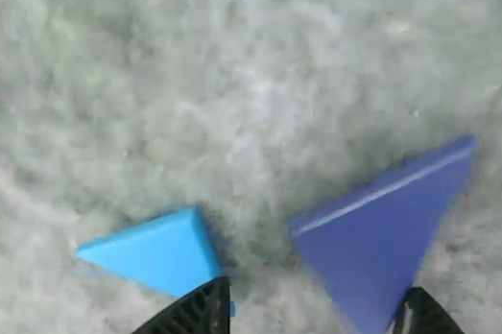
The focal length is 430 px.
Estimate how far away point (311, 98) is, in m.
0.105
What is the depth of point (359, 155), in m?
0.111
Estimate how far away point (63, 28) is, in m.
0.102
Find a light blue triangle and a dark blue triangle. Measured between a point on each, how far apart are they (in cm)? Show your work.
Light blue triangle: at (155, 251), depth ≈ 12.1 cm
Dark blue triangle: at (385, 229), depth ≈ 11.0 cm
Gap in the image plane ≈ 6.1 cm
Depth gap = 12.1 - 11.0 = 1.1 cm
Distance = sqrt(gap in the image plane^2 + depth gap^2) = sqrt(6.1^2 + 1.1^2) = 6.2 cm
